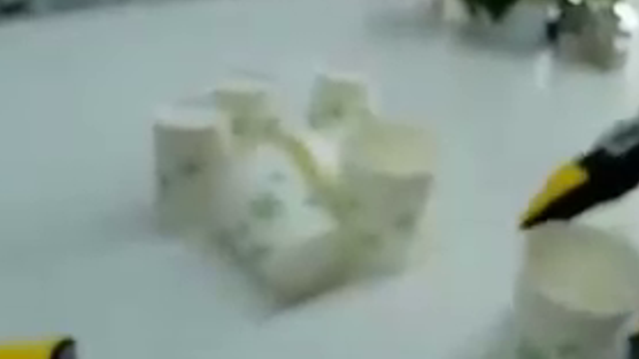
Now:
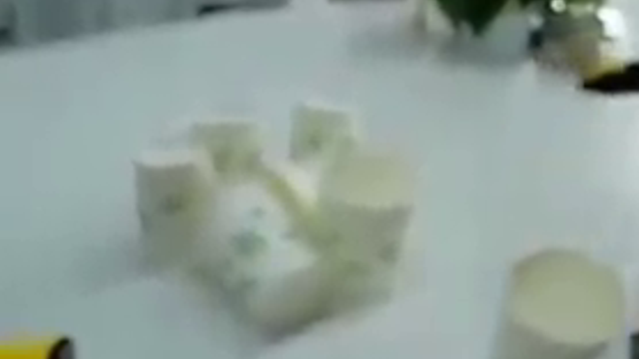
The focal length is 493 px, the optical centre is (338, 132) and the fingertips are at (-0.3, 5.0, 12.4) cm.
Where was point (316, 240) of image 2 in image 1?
[334, 206]
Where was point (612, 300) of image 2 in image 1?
[632, 272]
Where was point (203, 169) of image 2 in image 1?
[222, 133]
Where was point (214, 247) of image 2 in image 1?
[231, 210]
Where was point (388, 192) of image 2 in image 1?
[409, 161]
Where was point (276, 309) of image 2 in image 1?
[290, 275]
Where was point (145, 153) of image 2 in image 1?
[166, 115]
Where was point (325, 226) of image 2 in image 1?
[343, 193]
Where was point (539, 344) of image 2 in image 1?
[556, 315]
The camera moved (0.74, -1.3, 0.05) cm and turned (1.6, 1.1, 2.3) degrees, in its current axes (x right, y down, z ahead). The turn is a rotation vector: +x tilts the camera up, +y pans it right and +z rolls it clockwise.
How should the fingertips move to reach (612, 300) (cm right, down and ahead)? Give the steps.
Match in image 1: (632, 272)
Lens distortion: too large to triangulate
Estimated depth ≈ 21.1 cm
Right of the camera ≈ 13.9 cm
Down from the camera ≈ 8.5 cm
From the fingertips = (right, down, depth) - fingertips = (13.9, 8.5, 21.1) - (-0.3, 5.0, 12.4) = (14.2, 3.5, 8.7) cm
Between the fingers? no
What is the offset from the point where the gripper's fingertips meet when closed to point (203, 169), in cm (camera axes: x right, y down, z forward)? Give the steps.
Match in image 1: (222, 133)
Lens distortion: too large to triangulate
Estimated depth ≈ 32.9 cm
Right of the camera ≈ -9.3 cm
Down from the camera ≈ 2.5 cm
From the fingertips = (right, down, depth) - fingertips = (-9.3, 2.5, 32.9) - (-0.3, 5.0, 12.4) = (-9.0, -2.5, 20.5) cm
Between the fingers? no
